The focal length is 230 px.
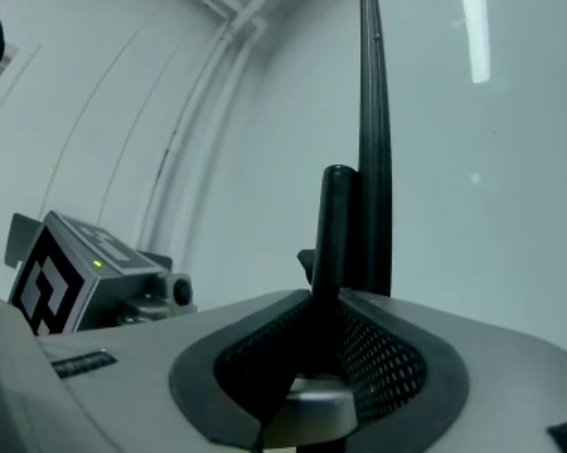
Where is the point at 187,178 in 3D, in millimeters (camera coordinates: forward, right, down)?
(1275, -560, -258)

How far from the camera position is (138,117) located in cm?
109.0

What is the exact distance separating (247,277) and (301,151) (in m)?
0.610

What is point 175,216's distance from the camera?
1.249 meters

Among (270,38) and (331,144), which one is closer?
(331,144)

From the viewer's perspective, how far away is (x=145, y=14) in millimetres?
989

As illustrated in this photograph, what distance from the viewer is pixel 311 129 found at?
890mm

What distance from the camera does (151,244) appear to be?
1171 mm

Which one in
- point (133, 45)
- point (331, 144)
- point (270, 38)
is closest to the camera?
point (331, 144)

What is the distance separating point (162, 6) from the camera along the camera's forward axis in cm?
103.3

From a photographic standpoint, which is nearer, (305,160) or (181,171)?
(305,160)

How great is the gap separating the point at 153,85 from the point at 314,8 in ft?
4.228

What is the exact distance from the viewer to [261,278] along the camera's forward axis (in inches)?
38.07

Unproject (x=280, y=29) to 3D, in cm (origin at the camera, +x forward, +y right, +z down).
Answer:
(158.1, -10.5, -176.5)

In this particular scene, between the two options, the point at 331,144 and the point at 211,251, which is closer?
the point at 331,144

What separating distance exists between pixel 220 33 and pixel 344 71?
1.104 m

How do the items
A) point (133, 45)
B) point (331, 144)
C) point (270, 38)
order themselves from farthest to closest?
point (270, 38)
point (133, 45)
point (331, 144)

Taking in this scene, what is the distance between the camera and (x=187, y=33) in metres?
1.166

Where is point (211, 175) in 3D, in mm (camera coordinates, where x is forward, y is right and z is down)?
(1340, -439, -293)

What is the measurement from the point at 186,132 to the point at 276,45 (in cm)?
112.3

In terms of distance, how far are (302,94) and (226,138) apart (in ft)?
1.986

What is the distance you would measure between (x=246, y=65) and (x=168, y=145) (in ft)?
2.825

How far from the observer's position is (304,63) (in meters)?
1.080
